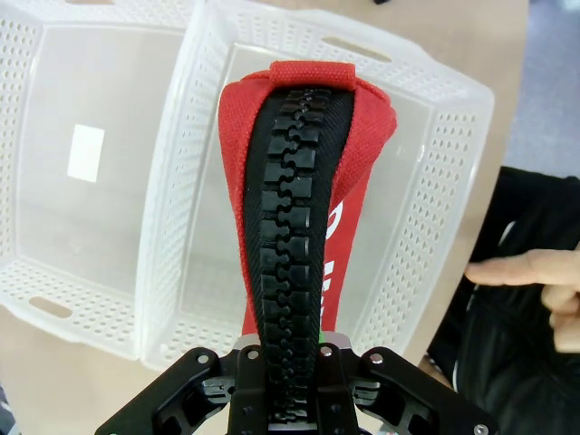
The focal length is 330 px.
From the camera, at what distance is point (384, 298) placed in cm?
28.8

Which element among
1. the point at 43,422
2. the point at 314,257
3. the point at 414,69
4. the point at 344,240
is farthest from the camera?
the point at 43,422

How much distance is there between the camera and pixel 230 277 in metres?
0.302

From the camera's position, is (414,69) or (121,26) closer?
(414,69)

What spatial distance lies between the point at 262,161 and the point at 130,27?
10.04 inches

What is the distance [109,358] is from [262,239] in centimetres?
35.8

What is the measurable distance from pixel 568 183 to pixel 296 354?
1.450 feet

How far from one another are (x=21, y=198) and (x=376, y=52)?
0.368m

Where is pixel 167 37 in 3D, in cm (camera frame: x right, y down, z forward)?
(-10.6, -16.0, 23.9)

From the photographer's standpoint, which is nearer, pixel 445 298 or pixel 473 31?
pixel 473 31

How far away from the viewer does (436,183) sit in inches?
9.82

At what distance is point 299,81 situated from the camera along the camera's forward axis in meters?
0.095

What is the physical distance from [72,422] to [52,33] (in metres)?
0.529

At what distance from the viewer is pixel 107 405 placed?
35.0 centimetres

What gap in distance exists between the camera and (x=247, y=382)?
0.288 ft

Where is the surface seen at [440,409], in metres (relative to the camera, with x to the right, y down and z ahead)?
(0.043, 0.052, 0.076)

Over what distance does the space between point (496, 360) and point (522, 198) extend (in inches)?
8.81

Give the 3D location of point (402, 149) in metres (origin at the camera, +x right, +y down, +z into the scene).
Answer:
(0.101, -0.066, 0.277)

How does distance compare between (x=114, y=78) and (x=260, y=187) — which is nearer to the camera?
(x=260, y=187)

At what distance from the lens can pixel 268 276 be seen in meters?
0.083

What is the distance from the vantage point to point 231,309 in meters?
0.311

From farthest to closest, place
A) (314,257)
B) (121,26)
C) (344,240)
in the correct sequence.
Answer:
1. (121,26)
2. (344,240)
3. (314,257)

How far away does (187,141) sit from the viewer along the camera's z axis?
220mm
